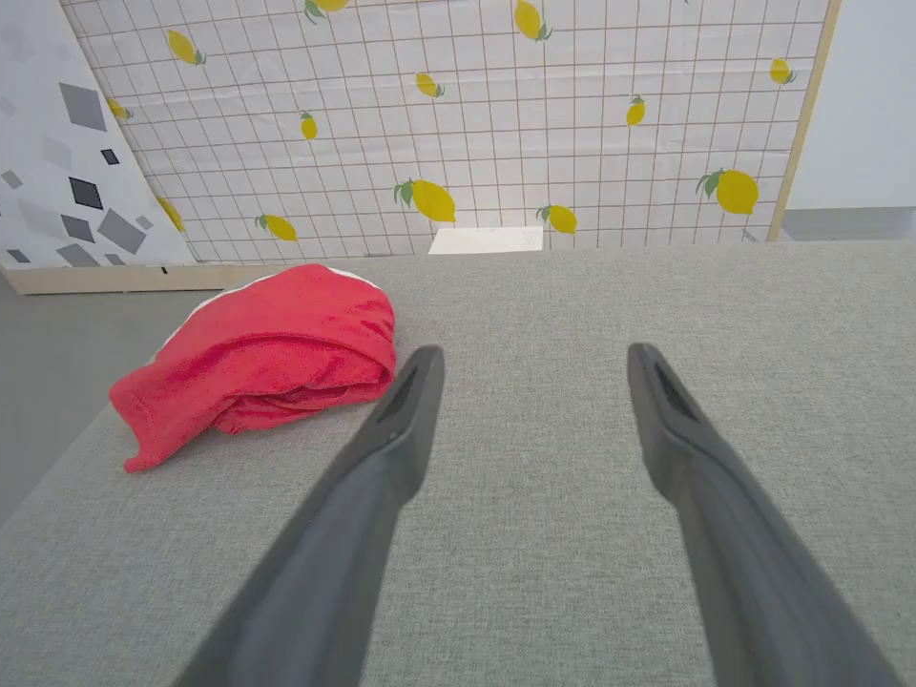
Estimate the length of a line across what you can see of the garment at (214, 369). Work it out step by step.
Physical span ≈ 17.7 cm
Endpoints: (110, 401), (393, 315)
Span in the image = sqrt((393 - 110)^2 + (401 - 315)^2) = 296 px
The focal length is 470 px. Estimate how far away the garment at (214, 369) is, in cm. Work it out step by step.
Distance from the camera = focal length * physical span / span in the image = 470 * 17.7 / 296 = 28.1 cm
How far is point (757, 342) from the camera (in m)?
0.307
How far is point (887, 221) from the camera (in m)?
1.085
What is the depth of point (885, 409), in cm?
25.5
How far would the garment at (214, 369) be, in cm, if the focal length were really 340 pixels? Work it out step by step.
Distance from the camera = focal length * physical span / span in the image = 340 * 17.7 / 296 = 20.3 cm
